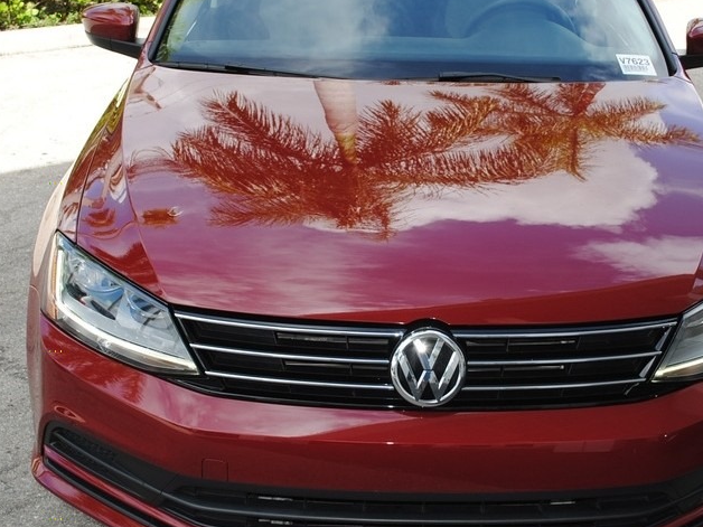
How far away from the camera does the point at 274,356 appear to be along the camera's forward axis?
2.34 metres

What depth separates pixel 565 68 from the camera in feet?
11.4

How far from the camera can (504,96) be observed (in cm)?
326

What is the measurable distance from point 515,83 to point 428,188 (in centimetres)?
85

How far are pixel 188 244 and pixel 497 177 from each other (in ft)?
2.56

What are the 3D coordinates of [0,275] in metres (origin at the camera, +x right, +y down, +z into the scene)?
(-1.42, 0.05, 4.65)

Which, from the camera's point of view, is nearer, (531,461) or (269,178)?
(531,461)

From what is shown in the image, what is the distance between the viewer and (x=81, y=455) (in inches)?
101

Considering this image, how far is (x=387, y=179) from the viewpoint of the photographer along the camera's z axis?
271cm

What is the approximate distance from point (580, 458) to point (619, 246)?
50 centimetres

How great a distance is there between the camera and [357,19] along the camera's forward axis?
11.9 feet

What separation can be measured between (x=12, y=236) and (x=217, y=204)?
2712mm

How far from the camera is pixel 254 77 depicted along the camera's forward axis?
3.37m

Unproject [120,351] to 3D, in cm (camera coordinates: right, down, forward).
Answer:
(-49, 19, 243)

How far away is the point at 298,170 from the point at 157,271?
1.62 feet

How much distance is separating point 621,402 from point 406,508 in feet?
1.64

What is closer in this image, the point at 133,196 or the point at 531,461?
the point at 531,461

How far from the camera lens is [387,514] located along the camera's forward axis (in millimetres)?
2335

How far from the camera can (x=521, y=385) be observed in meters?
2.34

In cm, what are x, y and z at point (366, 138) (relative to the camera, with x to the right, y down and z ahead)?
(4, -33, 292)

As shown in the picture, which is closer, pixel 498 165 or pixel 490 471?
pixel 490 471
